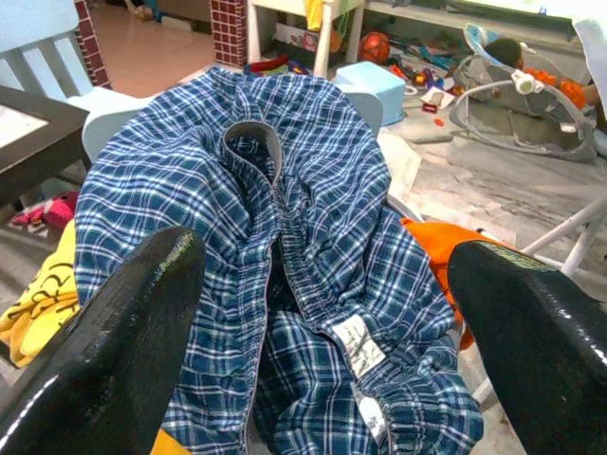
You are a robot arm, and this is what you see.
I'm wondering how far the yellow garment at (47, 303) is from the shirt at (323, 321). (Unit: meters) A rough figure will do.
0.21
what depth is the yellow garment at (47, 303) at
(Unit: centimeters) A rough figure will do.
29
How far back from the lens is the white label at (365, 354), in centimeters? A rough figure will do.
25
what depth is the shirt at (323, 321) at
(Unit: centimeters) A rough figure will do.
27
